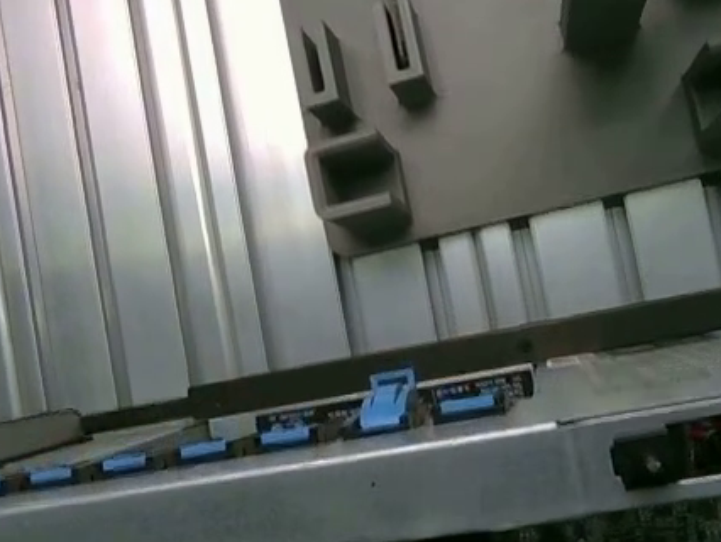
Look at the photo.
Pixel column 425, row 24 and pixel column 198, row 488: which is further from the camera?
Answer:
pixel column 425, row 24
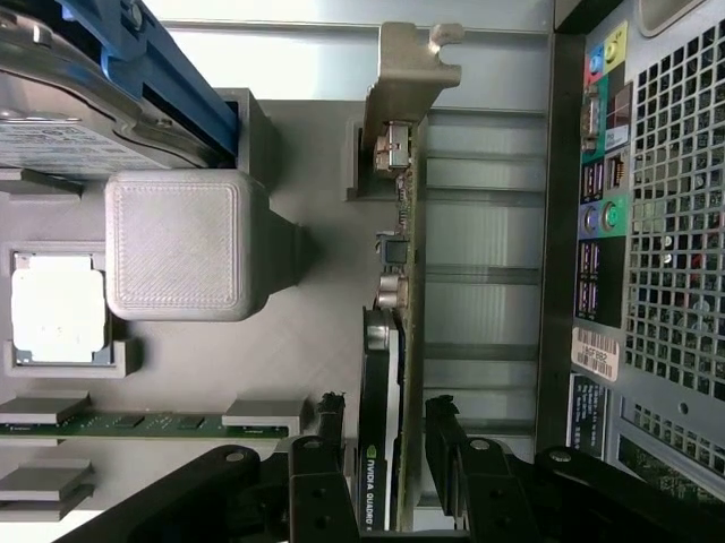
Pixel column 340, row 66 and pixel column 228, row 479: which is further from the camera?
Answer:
pixel column 340, row 66
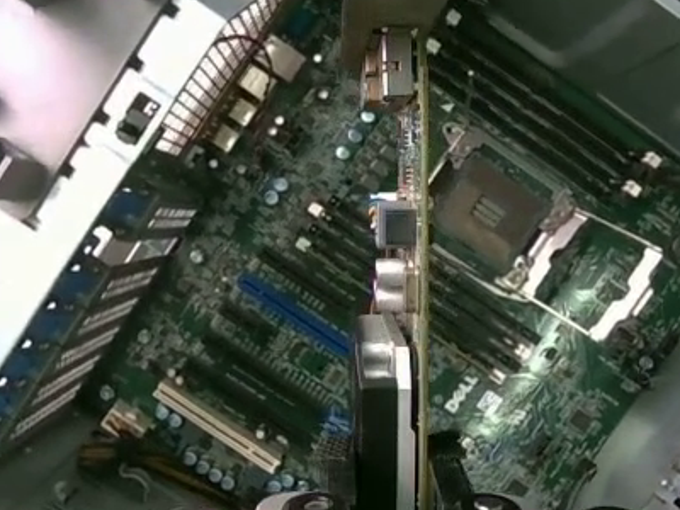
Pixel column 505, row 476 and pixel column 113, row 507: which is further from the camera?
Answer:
pixel column 505, row 476
